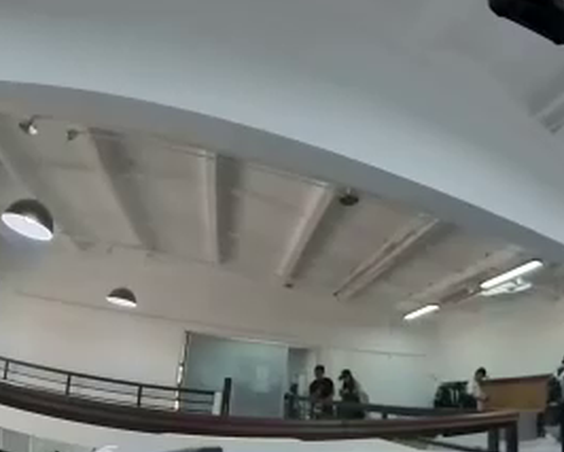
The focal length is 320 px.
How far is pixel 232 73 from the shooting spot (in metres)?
1.801

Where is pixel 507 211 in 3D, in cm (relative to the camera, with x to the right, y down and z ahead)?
(147.3, -16.0, 179.7)

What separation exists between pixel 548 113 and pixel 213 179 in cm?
421.8

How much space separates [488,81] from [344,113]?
173.4 cm

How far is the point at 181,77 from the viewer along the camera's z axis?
1.723m

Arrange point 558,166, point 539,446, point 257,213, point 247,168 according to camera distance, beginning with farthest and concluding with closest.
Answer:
point 257,213 > point 247,168 > point 558,166 > point 539,446

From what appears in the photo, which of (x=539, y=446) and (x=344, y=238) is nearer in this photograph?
(x=539, y=446)

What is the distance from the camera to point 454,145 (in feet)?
6.408

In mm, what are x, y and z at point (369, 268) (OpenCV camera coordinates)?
(1632, 786, 5910)

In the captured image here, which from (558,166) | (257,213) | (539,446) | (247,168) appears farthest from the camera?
(257,213)

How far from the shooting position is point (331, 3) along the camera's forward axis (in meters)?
2.425

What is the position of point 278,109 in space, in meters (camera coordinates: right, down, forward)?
(-0.035, -0.610, 1.740)

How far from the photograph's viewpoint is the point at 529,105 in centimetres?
252.9

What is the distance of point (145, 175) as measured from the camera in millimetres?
5171

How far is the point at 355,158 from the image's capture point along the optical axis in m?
1.691

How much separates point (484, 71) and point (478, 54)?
0.651 ft

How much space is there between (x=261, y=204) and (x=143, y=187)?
1958 mm

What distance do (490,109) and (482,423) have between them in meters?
2.445

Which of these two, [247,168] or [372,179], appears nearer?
[372,179]

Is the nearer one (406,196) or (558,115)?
(406,196)

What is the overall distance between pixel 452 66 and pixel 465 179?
4.037ft

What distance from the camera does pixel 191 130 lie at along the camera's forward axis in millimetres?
1721

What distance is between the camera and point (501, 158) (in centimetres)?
203.9
